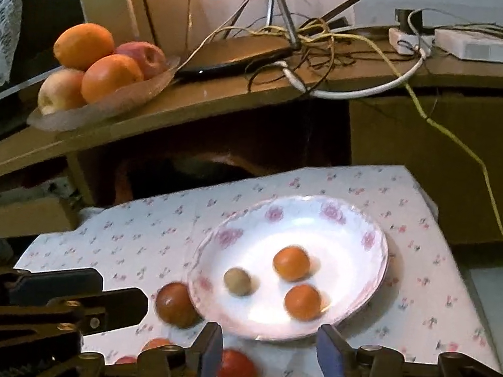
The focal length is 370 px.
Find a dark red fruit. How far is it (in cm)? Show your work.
Position in the image: (177, 304)
Edge pixels: (165, 285), (185, 328)
Size in the image = √((185 - 165)² + (328 - 285)²) = 47 px
True size ≈ 4.3 cm
Distance = focal length × true size / size in the image = 370 × 4.3 / 47 = 33.9 cm
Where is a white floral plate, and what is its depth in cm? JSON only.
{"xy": [320, 220], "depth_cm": 38.3}
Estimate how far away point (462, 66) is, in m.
0.43
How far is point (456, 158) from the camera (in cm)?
44.8
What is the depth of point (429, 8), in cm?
59.0
